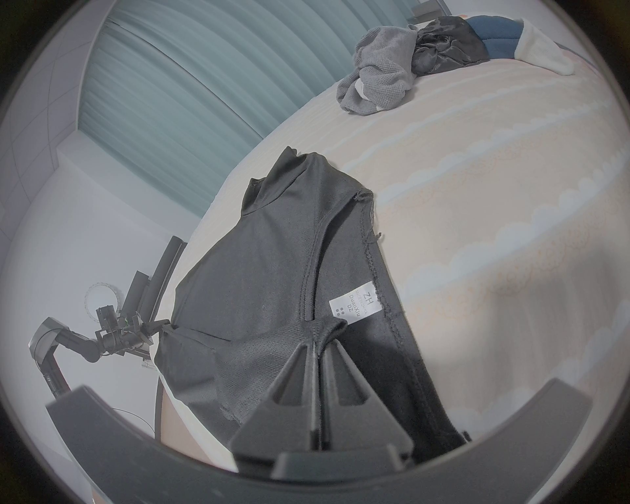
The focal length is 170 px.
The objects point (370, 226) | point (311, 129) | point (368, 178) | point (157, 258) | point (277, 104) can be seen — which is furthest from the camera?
point (157, 258)

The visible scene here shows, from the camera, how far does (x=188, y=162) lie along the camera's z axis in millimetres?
1547

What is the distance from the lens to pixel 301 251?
0.497 feet

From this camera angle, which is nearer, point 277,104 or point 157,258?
point 277,104

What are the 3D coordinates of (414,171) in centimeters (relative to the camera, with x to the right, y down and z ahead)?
(8.5, -6.8, 12.4)

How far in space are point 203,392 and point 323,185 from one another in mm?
267

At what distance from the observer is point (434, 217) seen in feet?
0.319

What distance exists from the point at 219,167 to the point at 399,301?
2.119 m

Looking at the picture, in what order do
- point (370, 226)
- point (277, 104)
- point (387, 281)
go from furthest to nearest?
point (277, 104), point (370, 226), point (387, 281)

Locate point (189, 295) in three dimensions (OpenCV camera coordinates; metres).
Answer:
(-0.284, 0.097, 0.327)

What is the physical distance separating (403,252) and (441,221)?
3.2cm

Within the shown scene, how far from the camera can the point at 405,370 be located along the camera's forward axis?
6.7 centimetres

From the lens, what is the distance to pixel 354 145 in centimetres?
20.2

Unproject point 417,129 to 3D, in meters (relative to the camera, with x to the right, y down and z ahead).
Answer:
(0.113, -0.134, 0.144)

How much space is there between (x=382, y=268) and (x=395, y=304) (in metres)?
0.025

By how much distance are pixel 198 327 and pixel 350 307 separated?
0.829 feet

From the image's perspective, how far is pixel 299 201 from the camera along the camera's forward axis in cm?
19.9

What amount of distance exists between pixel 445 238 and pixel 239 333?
0.192m

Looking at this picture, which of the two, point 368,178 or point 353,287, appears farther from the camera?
point 368,178

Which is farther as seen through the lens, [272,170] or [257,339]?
[272,170]

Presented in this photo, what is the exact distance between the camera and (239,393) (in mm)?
104

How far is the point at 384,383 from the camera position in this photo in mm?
69

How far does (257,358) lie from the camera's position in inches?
4.45
